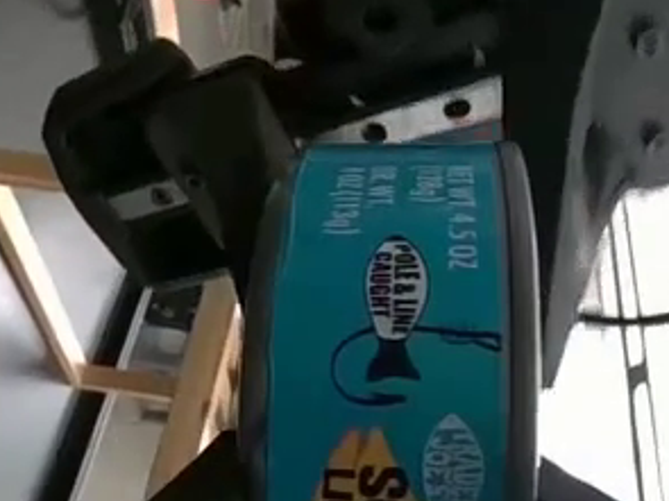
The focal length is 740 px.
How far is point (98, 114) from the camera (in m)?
0.182
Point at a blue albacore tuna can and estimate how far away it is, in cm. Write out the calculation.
Location: (388, 386)
Edges: (243, 402), (533, 414)
Size in pixels = √((533 − 243)² + (414 − 402)²) = 290 px
Physical size ≈ 3.4 cm
Distance from the camera = focal length × physical size / size in pixels = 740 × 3.4 / 290 = 8.7 cm
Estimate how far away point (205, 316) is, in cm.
36.2
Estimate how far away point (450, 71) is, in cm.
16.9
